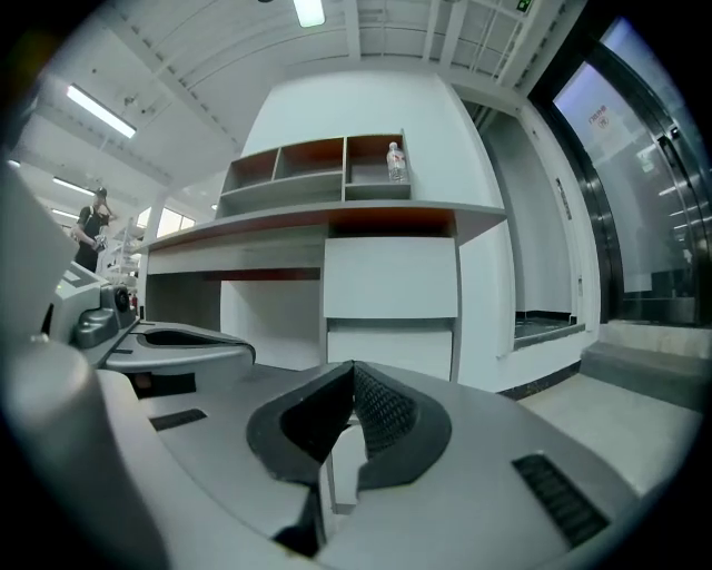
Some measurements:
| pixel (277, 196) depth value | 69.6 centimetres. |
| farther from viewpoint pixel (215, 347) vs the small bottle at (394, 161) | The small bottle at (394, 161). |
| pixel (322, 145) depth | 63.7 centimetres. |
